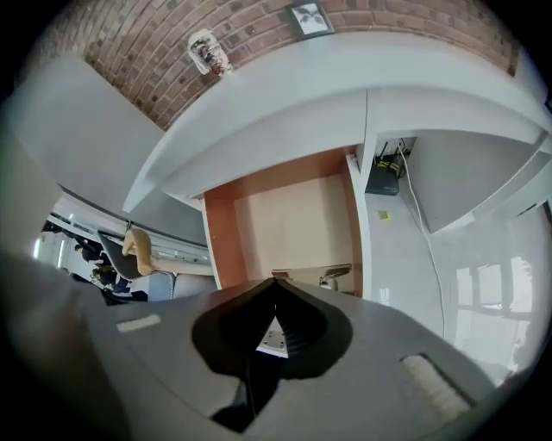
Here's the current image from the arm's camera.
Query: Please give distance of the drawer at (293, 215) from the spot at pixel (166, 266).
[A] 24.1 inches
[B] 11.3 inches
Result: B
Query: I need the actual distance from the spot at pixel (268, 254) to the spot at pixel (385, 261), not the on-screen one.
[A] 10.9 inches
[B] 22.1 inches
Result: B
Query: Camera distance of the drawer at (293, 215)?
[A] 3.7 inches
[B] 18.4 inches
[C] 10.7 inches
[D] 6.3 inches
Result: C
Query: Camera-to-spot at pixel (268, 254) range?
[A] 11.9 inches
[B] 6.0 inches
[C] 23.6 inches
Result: A
